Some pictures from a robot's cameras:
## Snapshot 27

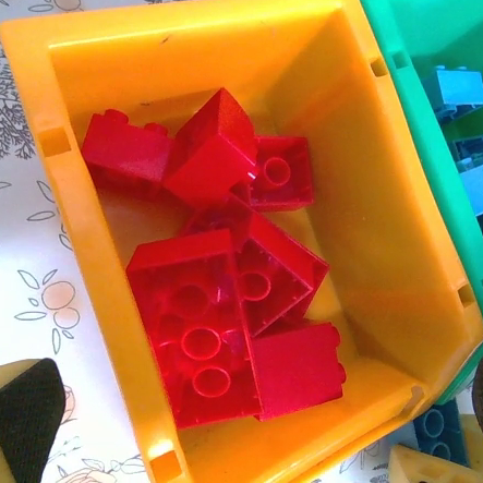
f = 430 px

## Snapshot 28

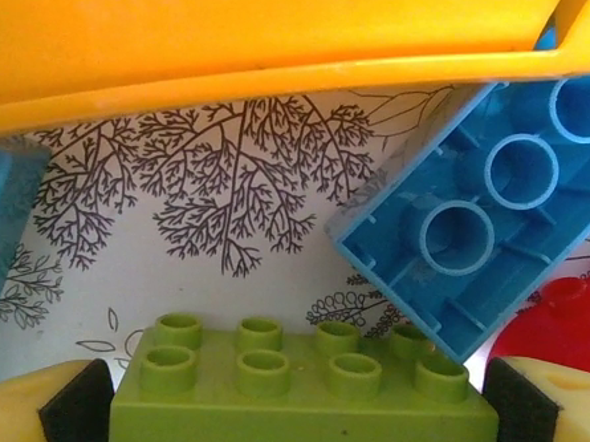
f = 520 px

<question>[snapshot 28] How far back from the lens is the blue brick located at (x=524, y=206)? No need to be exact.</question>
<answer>About 9 cm from the camera.</answer>
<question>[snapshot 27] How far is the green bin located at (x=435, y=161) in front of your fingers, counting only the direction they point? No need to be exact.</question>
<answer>8 cm or so.</answer>
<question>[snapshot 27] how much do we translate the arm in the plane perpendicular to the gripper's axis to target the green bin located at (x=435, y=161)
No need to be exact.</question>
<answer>Correction is 6 cm right and 2 cm up.</answer>
